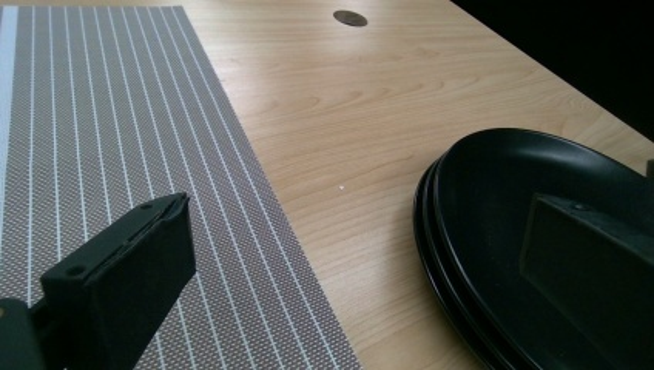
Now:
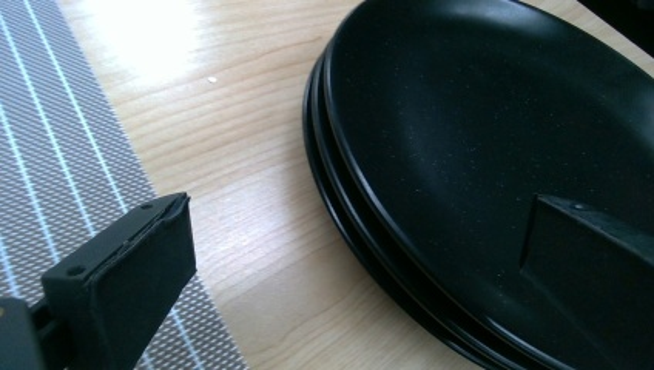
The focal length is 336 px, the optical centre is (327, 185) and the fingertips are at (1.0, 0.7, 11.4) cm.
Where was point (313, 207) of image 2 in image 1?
[414, 288]
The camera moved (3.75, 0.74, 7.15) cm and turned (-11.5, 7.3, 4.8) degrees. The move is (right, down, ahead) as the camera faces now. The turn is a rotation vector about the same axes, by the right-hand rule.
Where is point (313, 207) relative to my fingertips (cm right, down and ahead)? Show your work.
In image 1: (414, 288)
Lens distortion: small
With the camera's turn undone = (414, 288) rotated by (11.5, -7.3, -4.8) degrees = (372, 211)
Disparity in x = 372 - 313 = 59 px
Pixels from centre = 372 - 327 = 45 px
Depth = (focal length * move right - pixels from centre * move ahead) / disparity = (336 * 3.75 - 45 * 7.15) / 59 = (1260 - 321.75) / 59 = 938.25 / 59 = 15.9 cm
Right of the camera = (x - centre x) * depth / focal length = (313 - 327) * 15.9 / 336 = -0.7 cm
Down from the camera = (y - centre y) * depth / focal length = (207 - 185) * 15.9 / 336 = 1.0 cm
Offset = (right, down, depth) - fingertips = (-0.7, 1.0, 15.9) - (1.0, 0.7, 11.4) = (-1.7, 0.3, 4.5) cm
Between the fingers? no
